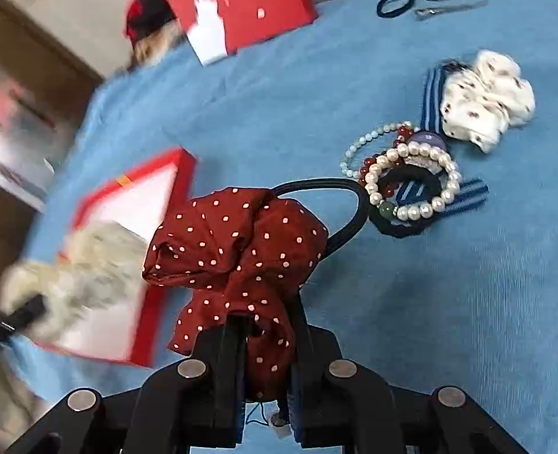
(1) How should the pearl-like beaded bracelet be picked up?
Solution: Gently, without pulling the beads
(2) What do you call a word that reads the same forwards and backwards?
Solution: It is called a palindrome.
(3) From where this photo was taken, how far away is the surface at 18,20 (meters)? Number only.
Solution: 0.862
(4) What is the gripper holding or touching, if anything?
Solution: A dotted fabric bow on a band
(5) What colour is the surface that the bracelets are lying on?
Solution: The surface is blue.
